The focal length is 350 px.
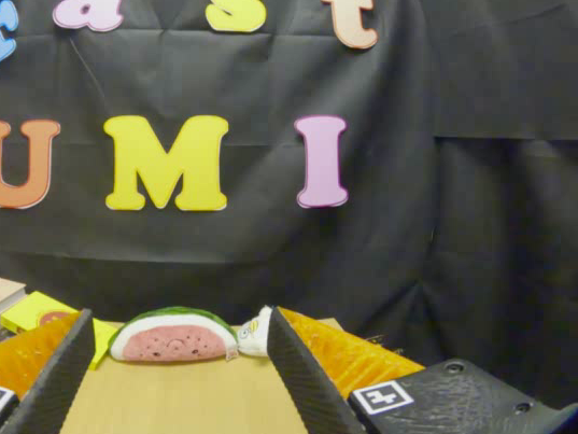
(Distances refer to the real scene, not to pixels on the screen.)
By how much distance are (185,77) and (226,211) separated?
470 mm

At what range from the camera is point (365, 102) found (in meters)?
1.04

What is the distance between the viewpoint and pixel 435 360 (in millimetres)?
1081

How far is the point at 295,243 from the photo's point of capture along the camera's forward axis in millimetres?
1059

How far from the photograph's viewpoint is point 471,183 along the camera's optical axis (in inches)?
40.22

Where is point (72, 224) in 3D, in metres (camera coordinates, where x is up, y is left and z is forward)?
(-0.044, 0.616, 0.867)

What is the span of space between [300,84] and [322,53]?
15.2 cm

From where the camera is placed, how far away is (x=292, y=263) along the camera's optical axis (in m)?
1.07

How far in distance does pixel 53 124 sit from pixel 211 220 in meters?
0.58

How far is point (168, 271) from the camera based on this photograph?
95.8 centimetres

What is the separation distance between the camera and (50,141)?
32.14 inches

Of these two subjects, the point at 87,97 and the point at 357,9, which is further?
the point at 357,9

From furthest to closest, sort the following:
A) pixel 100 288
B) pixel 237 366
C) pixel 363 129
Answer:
pixel 363 129 > pixel 100 288 > pixel 237 366

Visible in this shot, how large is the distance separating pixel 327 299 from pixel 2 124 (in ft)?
4.04

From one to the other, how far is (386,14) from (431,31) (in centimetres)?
18.5

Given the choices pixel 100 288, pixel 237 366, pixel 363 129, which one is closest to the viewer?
pixel 237 366

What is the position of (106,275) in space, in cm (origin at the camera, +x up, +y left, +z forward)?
(-21.4, 52.0, 91.0)

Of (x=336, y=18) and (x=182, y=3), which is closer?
(x=182, y=3)

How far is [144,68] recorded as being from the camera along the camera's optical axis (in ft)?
2.83

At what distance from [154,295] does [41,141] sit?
63.7 cm

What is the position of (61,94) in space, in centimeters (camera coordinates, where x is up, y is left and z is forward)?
(41.0, 66.0, 80.4)

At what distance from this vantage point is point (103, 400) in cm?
53.7
